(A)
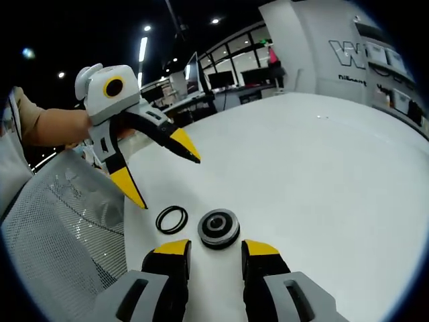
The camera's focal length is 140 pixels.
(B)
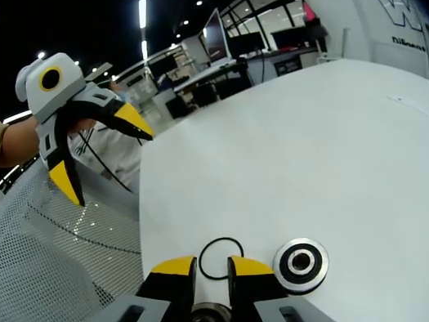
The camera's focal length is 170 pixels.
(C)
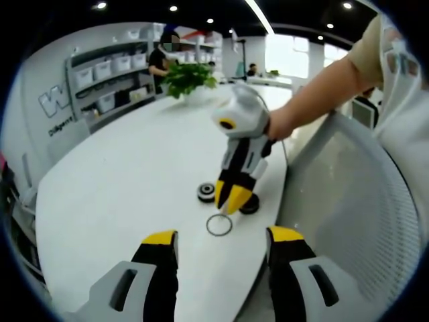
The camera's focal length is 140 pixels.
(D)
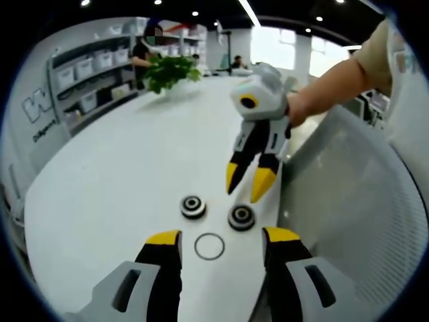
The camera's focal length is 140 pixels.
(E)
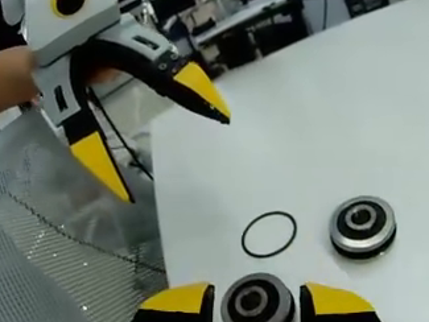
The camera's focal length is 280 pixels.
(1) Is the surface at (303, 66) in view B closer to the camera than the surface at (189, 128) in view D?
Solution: No
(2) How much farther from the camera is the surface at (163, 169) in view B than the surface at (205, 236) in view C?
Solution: 10.8 centimeters
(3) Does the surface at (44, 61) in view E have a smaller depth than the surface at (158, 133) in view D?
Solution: Yes
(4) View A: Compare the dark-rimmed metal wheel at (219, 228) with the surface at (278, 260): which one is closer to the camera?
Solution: The surface at (278, 260)
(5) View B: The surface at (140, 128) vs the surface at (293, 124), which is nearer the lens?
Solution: The surface at (140, 128)
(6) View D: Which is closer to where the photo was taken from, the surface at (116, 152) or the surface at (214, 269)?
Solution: The surface at (214, 269)
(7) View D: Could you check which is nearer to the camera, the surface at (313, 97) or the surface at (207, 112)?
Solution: The surface at (313, 97)
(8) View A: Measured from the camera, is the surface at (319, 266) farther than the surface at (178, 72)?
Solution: No
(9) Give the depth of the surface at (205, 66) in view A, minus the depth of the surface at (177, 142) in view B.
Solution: 313.6 centimeters
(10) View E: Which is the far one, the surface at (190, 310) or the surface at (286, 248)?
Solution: The surface at (286, 248)
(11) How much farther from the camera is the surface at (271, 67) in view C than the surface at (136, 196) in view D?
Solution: 354.2 centimeters
